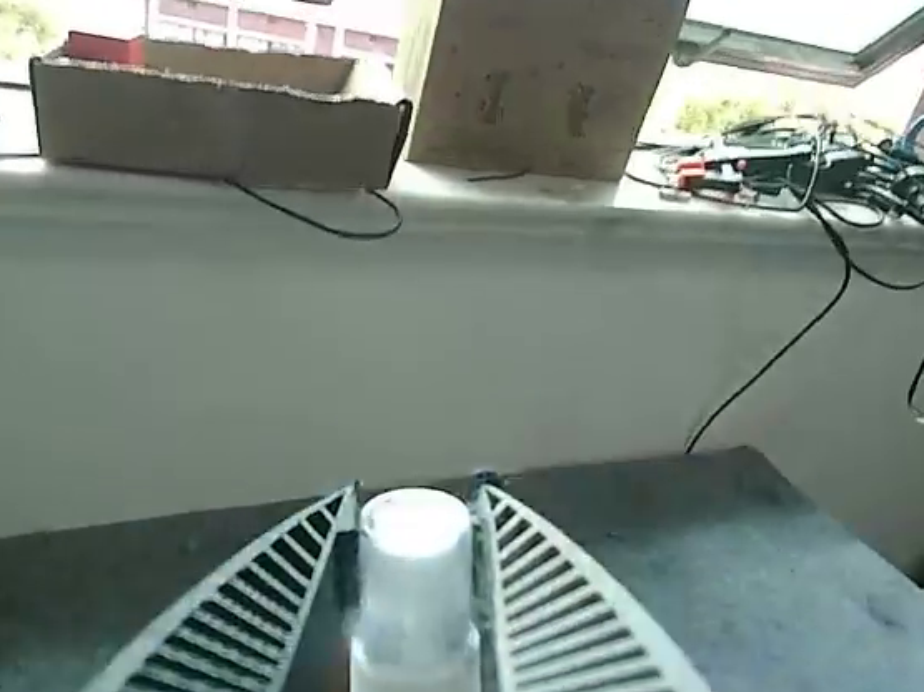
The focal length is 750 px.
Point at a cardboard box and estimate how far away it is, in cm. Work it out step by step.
Pixel: (200, 112)
Edge pixels: (34, 96), (405, 132)
Apparent size = sqrt((405 - 34)^2 + (132 - 96)^2) = 373 px
Real size ≈ 19.2 cm
Distance from the camera = focal length * real size / apparent size = 750 * 19.2 / 373 = 38.6 cm
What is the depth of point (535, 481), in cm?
71.8
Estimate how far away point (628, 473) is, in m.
0.763
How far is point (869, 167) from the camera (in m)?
0.719
